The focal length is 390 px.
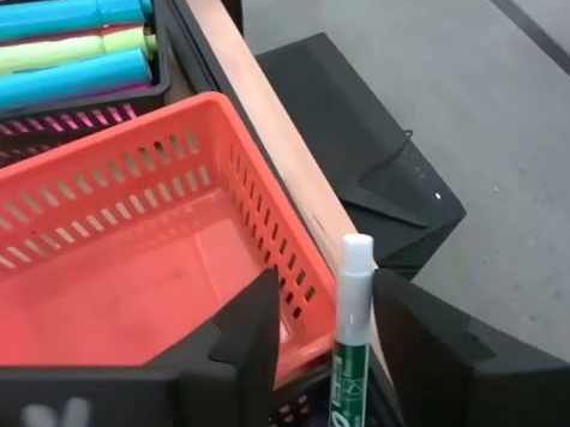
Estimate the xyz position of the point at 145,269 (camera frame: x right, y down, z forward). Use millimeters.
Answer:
(-66, 27, 186)

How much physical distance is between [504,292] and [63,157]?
1.159 meters

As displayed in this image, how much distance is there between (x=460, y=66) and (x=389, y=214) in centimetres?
108.7

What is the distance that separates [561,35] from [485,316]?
46.73 inches

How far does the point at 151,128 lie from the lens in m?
0.158

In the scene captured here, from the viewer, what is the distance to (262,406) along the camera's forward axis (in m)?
0.078

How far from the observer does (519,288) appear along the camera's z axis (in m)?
1.058

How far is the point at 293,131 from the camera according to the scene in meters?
0.228

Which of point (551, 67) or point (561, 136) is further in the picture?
point (551, 67)

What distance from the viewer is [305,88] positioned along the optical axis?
70.5 centimetres

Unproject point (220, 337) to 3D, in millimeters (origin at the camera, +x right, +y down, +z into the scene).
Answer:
(-11, 21, 67)

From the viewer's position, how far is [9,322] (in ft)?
0.572

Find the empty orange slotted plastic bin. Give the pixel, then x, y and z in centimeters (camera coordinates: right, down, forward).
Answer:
(84, 238), at (-9.6, 1.2, 18.6)

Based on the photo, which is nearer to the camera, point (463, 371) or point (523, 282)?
point (463, 371)

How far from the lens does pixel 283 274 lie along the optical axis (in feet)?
0.540

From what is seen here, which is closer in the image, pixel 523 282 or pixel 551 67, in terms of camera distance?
pixel 523 282

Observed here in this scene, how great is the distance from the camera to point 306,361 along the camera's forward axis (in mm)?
121

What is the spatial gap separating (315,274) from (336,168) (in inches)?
20.06
